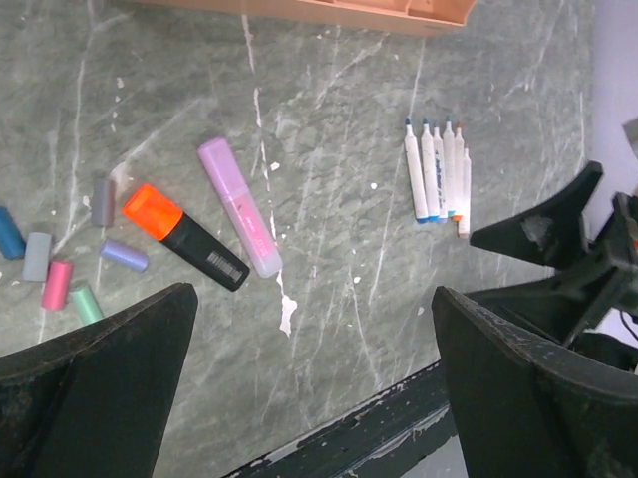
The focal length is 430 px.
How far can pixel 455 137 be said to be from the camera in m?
0.485

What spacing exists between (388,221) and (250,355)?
0.191m

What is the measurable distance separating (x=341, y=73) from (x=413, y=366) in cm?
32.8

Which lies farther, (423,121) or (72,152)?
(423,121)

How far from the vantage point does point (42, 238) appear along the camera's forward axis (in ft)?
0.878

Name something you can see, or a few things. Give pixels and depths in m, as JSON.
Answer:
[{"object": "black highlighter", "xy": [198, 251], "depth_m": 0.321}, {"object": "pink highlighter", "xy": [241, 207], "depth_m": 0.334}]

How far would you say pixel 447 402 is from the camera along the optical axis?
0.533 m

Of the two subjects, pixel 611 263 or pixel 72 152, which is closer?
pixel 611 263

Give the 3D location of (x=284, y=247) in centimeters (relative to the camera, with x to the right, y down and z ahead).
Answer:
(-3.0, 0.8, 37.9)

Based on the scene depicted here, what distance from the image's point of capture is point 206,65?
1.063 feet

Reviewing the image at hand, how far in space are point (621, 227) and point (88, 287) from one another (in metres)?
0.358

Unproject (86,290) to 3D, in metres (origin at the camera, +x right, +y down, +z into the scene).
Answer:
(-0.154, 0.034, 0.287)

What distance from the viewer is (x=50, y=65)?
0.270 meters

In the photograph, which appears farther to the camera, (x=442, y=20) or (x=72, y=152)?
(x=442, y=20)

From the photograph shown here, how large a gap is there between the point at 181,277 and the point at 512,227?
0.283m

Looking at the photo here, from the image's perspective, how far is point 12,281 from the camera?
27.1cm

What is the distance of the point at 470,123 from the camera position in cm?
50.5

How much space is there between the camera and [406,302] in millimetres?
476
